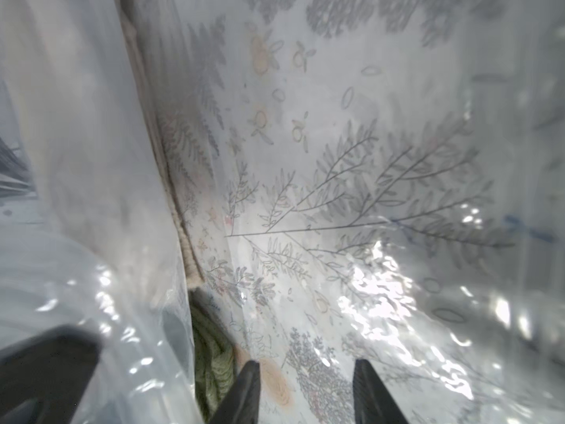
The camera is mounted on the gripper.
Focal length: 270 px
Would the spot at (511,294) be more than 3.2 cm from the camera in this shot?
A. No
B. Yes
B

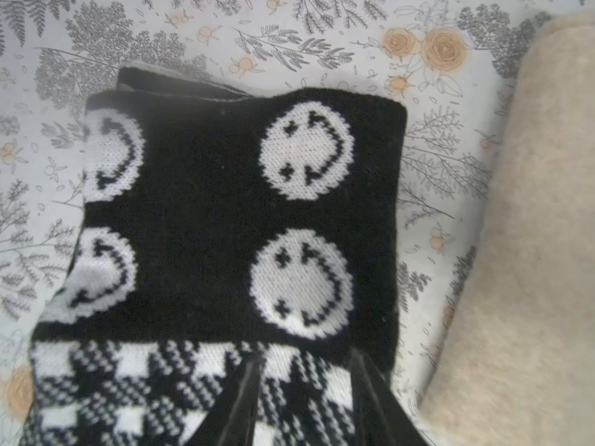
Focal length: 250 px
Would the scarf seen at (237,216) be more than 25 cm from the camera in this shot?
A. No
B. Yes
A

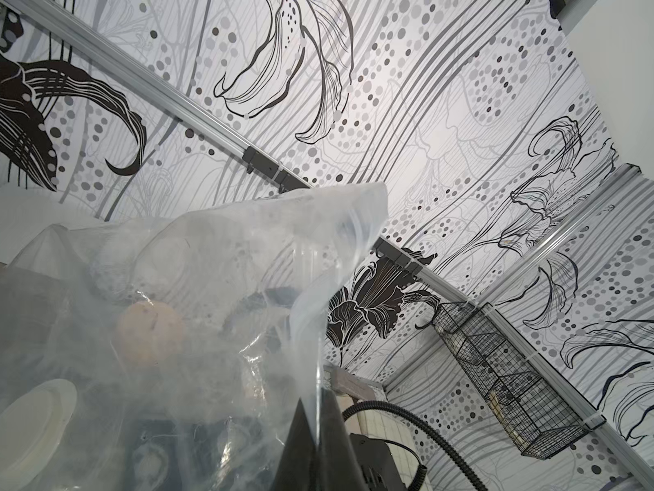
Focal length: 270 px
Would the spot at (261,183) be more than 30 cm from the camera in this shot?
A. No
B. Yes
B

